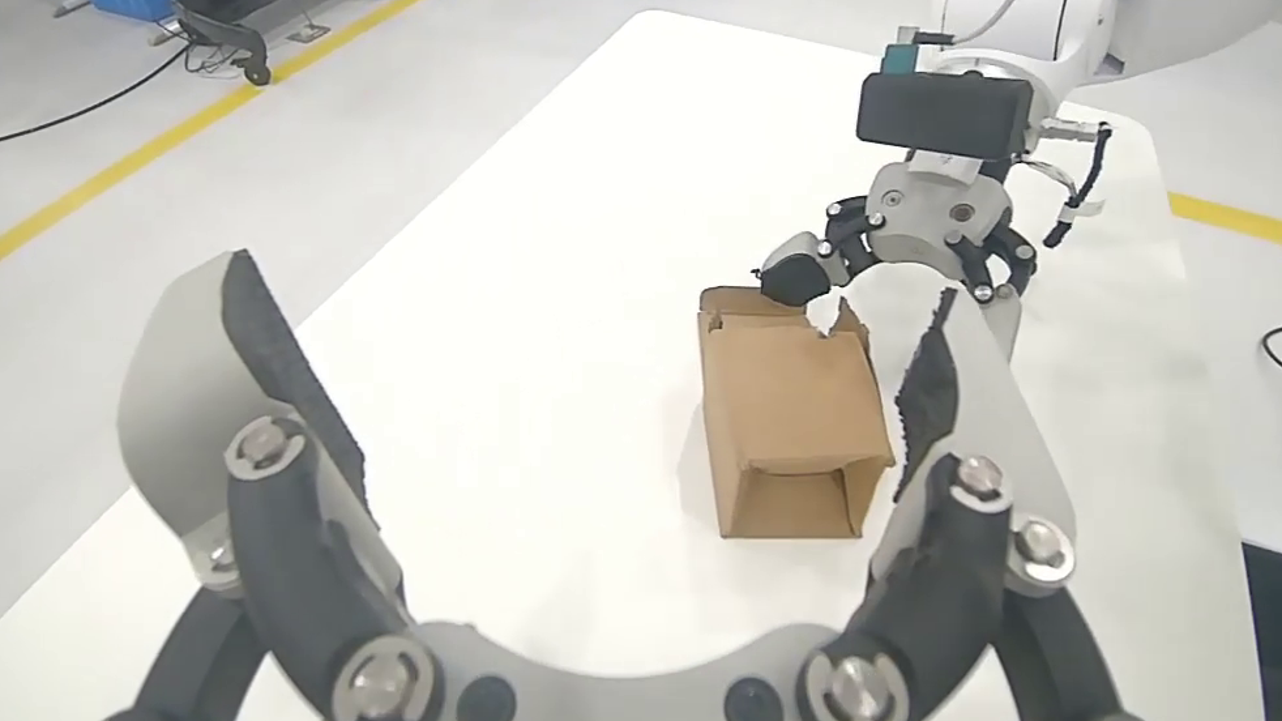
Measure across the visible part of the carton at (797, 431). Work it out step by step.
Actual span ≈ 15.7 cm
Endpoints: (776, 269), (812, 538)
Apparent span = √((812 − 776)² + (538 − 269)²) = 271 px
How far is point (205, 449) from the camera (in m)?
0.080
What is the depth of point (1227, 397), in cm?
107.5
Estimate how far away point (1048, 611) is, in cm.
7.2
